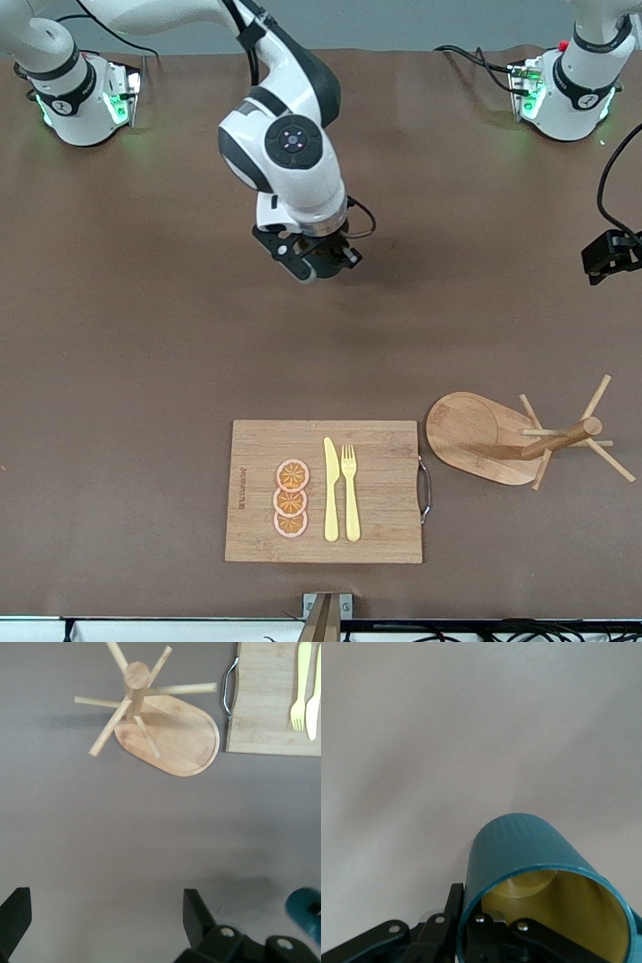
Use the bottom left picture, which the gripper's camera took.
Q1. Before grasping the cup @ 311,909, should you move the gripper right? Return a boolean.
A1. true

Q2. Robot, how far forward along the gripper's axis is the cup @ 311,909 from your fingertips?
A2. 26.5 cm

